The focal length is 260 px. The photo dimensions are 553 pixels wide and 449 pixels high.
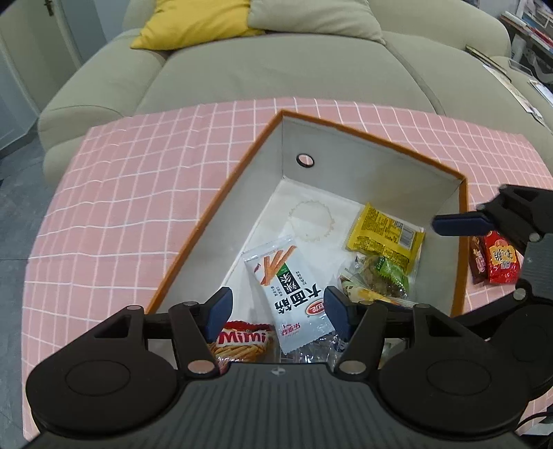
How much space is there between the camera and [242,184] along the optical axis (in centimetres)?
23.4

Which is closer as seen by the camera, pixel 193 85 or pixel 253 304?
pixel 253 304

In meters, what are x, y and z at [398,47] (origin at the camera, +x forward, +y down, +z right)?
(0.621, -0.607, 0.399)

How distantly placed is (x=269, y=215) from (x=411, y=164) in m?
0.179

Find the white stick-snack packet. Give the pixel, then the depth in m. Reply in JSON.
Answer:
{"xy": [290, 290], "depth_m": 0.233}

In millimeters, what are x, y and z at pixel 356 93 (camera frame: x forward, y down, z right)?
(460, -284, 163)

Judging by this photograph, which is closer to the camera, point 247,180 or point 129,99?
point 247,180

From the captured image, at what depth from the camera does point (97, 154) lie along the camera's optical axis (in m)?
0.395

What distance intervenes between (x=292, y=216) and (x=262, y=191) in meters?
0.051

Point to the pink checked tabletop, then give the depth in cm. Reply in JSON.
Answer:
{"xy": [138, 193], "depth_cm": 34.2}

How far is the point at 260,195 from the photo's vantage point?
0.955ft

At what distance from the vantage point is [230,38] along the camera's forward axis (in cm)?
60.5

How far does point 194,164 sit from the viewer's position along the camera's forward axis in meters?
0.365

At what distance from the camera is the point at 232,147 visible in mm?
380

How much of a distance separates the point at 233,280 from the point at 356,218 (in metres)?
0.169

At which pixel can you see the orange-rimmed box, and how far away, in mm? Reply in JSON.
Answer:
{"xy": [460, 242], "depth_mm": 186}

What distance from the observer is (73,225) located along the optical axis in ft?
1.047

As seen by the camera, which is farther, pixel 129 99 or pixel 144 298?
pixel 129 99

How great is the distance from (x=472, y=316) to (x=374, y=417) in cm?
8.6

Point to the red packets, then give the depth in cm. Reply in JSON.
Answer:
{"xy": [497, 257], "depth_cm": 26.0}

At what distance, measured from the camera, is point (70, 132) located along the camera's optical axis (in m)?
0.450
